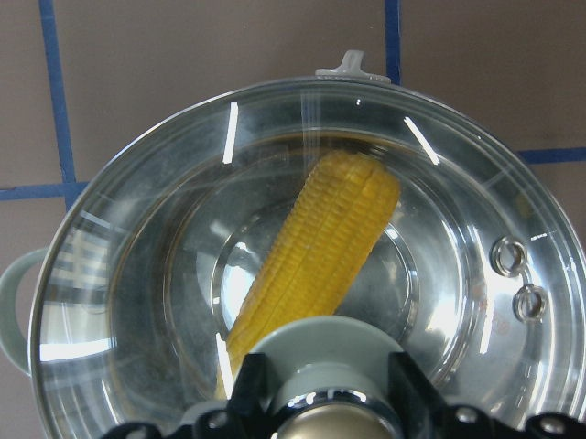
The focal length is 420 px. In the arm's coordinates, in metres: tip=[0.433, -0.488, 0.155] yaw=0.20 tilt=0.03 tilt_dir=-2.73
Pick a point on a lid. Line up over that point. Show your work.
Lid: pixel (471, 278)
Where the gripper would land: (327, 375)
Gap right in the picture ≈ 0.088 m
Gap up in the picture ≈ 0.014 m
Picture right, in the arm's axes = (cos(yaw), sin(yaw)) = (cos(0.20), sin(0.20)) = (0.980, 0.199)
Picture up, in the arm's axes = (-sin(yaw), cos(yaw)) = (-0.199, 0.980)
Move = gap right * picture right + gap up * picture up = 0.088 * (0.980, 0.199) + 0.014 * (-0.199, 0.980) = (0.083, 0.031) m
Target = tip + move = (0.433, -0.488) + (0.083, 0.031) = (0.516, -0.457) m
Distance to move = sqrt(0.083^2 + 0.031^2) = 0.089 m
Lined up to begin with (within 0.02 m)? 0.089 >= 0.02, so no
